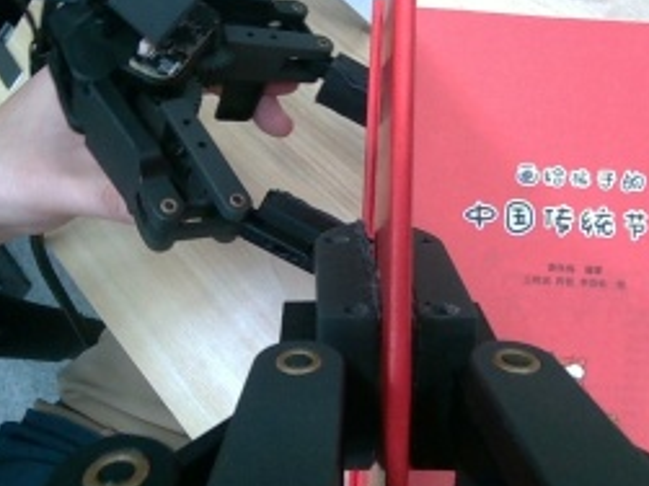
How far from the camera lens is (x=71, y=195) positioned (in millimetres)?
221

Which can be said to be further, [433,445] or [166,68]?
[166,68]

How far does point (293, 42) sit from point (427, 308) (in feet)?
0.562

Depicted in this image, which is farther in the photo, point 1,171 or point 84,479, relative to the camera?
point 1,171

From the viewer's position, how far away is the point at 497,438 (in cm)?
6.3

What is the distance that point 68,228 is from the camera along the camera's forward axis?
1.407 ft

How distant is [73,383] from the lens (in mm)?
465

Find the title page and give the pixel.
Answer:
(608, 226)

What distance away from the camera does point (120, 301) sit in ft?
1.319

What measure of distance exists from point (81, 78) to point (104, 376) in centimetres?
33.3

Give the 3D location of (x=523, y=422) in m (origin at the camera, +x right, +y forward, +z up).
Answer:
(0.021, 0.060, -0.019)

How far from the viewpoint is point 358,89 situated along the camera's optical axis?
23.8 centimetres

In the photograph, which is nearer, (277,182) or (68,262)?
(277,182)

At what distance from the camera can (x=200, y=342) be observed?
37.0cm

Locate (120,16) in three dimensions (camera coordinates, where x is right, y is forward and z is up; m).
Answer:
(-0.067, 0.183, 0.074)

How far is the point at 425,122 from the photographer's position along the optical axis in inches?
7.01

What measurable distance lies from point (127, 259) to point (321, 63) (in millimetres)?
236

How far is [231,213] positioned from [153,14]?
64 millimetres
